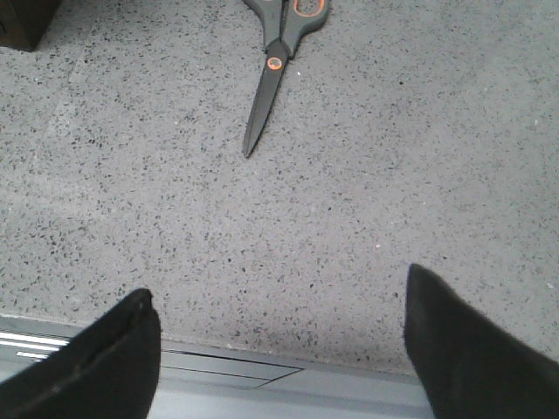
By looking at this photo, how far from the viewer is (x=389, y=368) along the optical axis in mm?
242

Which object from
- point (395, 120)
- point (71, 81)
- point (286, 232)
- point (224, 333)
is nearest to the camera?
point (224, 333)

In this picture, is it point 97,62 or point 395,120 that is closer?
point 97,62

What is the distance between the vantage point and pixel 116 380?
8.9cm

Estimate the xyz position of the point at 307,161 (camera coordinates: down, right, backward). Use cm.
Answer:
(-2.6, 2.1, -29.4)

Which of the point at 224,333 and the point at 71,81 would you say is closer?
the point at 224,333

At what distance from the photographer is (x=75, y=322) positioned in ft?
0.741

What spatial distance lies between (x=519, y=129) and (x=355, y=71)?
0.136 meters

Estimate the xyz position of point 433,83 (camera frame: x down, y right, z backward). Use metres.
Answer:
(-0.093, 0.126, -0.347)

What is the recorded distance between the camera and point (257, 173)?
28.3 cm

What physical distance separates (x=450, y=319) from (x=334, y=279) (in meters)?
0.170

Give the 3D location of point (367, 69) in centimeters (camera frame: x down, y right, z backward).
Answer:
(-10.3, 7.2, -34.2)

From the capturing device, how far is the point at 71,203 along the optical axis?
9.95 inches

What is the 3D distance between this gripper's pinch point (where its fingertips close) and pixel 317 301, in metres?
0.140

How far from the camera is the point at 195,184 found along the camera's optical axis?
0.892 feet

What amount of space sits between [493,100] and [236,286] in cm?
25.7

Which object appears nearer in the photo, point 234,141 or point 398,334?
point 398,334

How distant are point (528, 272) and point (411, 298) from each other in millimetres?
216

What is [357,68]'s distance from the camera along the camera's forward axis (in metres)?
0.340

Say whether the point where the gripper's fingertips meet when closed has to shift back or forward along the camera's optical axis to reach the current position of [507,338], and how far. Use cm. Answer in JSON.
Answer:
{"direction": "back", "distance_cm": 3.3}

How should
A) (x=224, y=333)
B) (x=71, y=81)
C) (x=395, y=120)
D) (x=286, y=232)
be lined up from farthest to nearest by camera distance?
(x=395, y=120) > (x=71, y=81) > (x=286, y=232) > (x=224, y=333)

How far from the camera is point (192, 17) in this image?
13.20 inches

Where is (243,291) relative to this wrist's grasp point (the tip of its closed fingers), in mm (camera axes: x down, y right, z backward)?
(21, -22, -131)

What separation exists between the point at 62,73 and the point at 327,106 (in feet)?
0.605

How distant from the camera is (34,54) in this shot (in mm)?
294

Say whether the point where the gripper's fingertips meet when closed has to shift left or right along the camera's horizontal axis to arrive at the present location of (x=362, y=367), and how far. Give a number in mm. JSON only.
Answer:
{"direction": "right", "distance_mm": 44}

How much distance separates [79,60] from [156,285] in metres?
0.169
